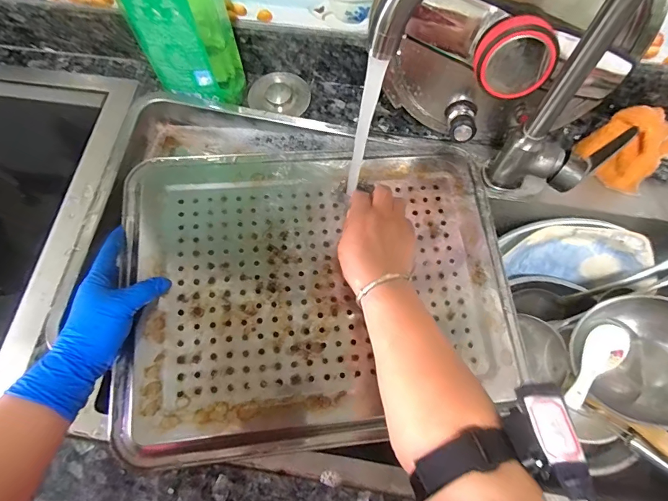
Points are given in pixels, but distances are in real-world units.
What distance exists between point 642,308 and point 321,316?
38.8 cm

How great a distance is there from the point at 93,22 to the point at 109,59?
52mm

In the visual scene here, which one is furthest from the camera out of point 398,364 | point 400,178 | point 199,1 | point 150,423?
point 400,178

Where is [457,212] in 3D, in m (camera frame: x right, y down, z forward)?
(0.149, -0.045, 0.478)

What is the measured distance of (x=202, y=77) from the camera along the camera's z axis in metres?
0.490

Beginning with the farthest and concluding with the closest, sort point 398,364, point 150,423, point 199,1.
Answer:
1. point 199,1
2. point 150,423
3. point 398,364

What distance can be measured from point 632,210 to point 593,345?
176 millimetres

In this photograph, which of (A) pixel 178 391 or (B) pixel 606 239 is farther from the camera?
(B) pixel 606 239

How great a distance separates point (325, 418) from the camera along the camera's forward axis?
390 mm

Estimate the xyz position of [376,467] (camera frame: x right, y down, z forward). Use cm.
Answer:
(4.3, 22.3, 40.1)

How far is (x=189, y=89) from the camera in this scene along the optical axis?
0.500m

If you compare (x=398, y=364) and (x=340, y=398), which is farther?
(x=340, y=398)

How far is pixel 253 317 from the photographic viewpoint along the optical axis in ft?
1.346

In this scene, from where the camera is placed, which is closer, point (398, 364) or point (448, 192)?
point (398, 364)

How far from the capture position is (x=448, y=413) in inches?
11.14

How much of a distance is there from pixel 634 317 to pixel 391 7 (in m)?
0.468

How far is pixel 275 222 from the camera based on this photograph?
450 millimetres

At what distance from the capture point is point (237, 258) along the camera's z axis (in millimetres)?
431

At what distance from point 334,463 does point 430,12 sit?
467 mm

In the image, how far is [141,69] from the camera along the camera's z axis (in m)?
0.571

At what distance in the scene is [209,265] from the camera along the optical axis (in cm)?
42.4

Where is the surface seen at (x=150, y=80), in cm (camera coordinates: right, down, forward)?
(-24.7, -22.9, 52.9)

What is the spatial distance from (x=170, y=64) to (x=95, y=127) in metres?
0.156
